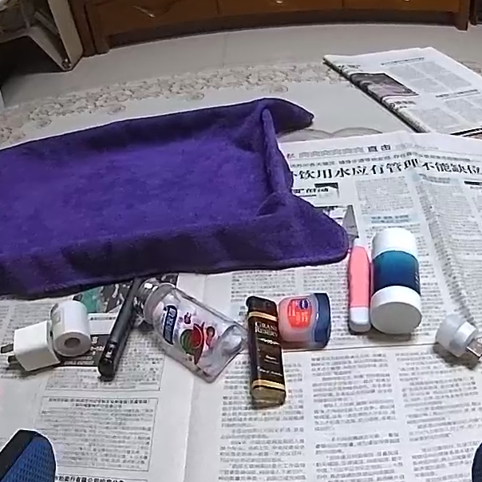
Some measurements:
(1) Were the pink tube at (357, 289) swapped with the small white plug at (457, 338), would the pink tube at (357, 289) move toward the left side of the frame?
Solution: no
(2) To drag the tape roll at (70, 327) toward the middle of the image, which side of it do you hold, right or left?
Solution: right
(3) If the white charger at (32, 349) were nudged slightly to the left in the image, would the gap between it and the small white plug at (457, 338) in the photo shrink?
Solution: no
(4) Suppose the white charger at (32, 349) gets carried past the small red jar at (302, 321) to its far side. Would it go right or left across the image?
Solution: right
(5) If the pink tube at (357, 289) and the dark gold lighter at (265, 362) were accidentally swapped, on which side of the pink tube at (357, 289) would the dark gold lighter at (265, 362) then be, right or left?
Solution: right
